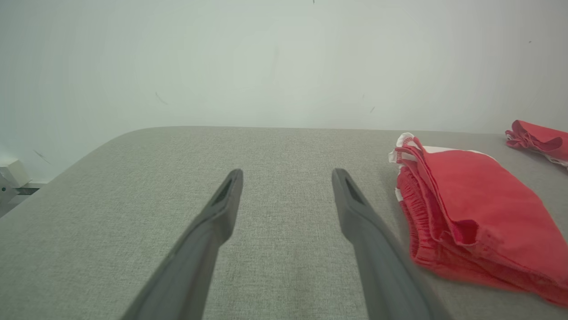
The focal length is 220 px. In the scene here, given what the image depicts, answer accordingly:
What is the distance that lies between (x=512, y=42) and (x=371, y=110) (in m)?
0.389

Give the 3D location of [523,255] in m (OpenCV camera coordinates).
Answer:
(0.187, 0.074, 0.155)

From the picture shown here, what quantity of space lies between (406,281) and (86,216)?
1.044ft

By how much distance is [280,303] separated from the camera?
16.8 cm

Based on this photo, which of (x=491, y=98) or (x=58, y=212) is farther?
(x=491, y=98)

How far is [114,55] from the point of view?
547 millimetres

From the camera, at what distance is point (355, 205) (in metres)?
0.084

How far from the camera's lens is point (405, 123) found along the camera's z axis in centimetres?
64.2

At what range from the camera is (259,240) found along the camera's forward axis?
0.698ft

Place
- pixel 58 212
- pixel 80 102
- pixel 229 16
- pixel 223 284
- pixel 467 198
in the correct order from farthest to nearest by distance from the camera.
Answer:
pixel 80 102 > pixel 229 16 > pixel 58 212 > pixel 467 198 > pixel 223 284

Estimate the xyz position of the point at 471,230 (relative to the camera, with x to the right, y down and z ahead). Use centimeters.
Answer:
(14.2, 5.3, 15.7)

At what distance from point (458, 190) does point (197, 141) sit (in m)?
0.386

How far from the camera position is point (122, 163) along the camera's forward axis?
1.099 feet

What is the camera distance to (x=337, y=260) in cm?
19.6

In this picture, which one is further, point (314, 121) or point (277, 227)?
point (314, 121)

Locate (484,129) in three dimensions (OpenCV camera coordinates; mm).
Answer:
(612, -94, 647)

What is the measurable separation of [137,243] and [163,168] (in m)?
0.133

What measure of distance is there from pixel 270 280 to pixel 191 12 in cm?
58.9

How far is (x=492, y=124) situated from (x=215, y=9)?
837mm

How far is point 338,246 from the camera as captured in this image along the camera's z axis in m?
0.208

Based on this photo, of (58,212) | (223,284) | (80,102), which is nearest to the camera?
(223,284)

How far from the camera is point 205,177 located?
0.294m

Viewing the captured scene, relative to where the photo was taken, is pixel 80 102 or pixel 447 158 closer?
pixel 447 158
